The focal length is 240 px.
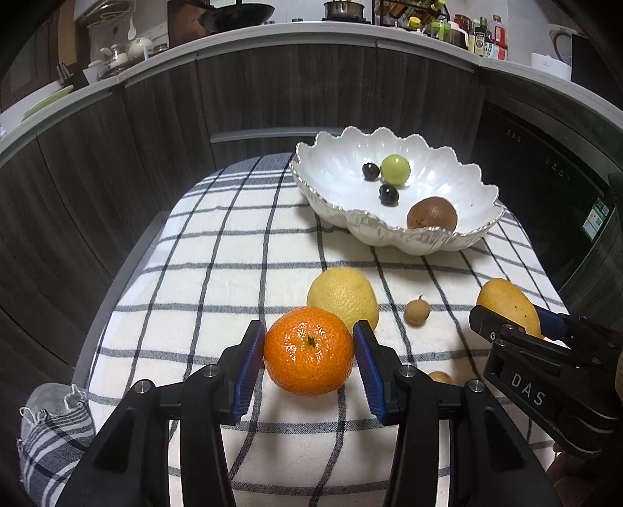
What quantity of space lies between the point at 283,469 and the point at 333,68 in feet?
2.894

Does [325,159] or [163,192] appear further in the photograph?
[163,192]

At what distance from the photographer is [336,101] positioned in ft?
2.140

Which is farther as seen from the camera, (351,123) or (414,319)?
(351,123)

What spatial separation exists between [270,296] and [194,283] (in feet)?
0.281

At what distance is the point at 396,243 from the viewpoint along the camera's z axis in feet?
0.706

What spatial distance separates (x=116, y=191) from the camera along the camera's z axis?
697 millimetres

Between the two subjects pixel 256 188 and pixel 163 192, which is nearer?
pixel 256 188

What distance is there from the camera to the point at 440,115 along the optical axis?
62.6 centimetres

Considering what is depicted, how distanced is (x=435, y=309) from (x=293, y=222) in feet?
0.637

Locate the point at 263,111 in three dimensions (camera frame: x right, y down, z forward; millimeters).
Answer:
(-154, -525, 690)

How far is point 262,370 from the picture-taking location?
173 millimetres

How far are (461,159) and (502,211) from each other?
2.424 ft

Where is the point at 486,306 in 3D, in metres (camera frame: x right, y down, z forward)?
(0.131, 0.030, 0.139)

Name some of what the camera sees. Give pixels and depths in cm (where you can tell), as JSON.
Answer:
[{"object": "lemon", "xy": [342, 298], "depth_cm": 16.3}, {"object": "bunched checked towel", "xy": [54, 432]}]

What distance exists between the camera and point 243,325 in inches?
7.91

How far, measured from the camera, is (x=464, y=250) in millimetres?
262

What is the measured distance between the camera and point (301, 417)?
0.148 metres
